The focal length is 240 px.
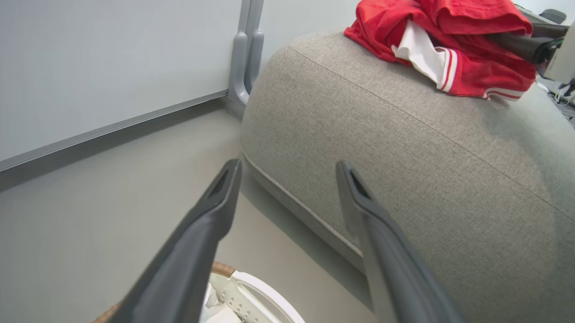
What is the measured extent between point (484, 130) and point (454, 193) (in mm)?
86

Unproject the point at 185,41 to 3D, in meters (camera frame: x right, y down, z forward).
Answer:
(-0.211, -0.251, 0.477)

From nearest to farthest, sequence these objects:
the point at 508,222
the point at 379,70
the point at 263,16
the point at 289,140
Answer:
the point at 508,222 < the point at 379,70 < the point at 289,140 < the point at 263,16

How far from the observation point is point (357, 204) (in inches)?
3.27

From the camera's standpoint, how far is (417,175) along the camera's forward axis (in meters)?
0.279

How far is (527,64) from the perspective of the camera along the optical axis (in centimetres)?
28.9

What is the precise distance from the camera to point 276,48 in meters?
0.736

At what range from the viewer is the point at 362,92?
30.2 cm

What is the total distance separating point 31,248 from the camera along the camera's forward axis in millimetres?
338

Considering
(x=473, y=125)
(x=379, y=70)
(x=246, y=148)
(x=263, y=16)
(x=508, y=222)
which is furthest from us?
(x=263, y=16)

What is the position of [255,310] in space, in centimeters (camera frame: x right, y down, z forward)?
(-3.7, 17.3, 27.5)

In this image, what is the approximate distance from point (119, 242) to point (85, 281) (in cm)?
6.9

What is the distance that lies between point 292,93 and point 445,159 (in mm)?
208

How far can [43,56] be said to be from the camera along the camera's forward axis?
0.308 m

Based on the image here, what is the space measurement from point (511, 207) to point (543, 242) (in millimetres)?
49

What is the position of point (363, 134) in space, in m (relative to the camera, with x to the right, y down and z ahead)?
(0.096, -0.034, 0.299)

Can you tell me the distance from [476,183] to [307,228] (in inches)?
12.79

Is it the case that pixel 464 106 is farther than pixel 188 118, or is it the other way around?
pixel 188 118

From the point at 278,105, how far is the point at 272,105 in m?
0.011

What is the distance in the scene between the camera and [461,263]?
285mm

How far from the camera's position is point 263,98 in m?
0.372

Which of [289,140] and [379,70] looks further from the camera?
[289,140]
